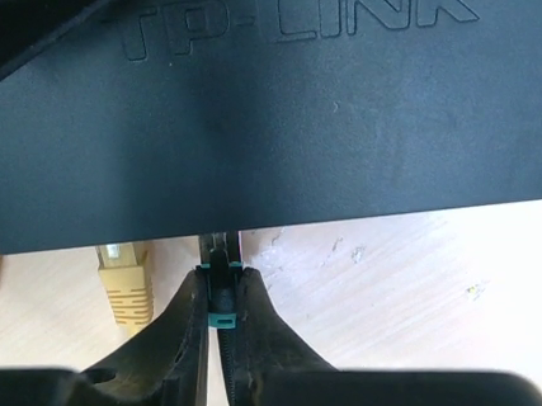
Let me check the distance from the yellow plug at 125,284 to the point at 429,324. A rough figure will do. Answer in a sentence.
The estimated distance from the point at 429,324 to the yellow plug at 125,284 is 10 centimeters.
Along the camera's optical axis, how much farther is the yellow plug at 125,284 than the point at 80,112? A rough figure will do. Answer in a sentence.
The difference in camera distance, the yellow plug at 125,284 minus the point at 80,112, is 3 centimeters.
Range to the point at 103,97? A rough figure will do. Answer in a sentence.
The point at 103,97 appears at a camera distance of 10 centimeters.
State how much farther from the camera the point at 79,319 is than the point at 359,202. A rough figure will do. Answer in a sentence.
The additional distance from the camera to the point at 79,319, beyond the point at 359,202, is 5 centimeters.
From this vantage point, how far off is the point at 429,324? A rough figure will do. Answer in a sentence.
The point at 429,324 appears at a camera distance of 17 centimeters.
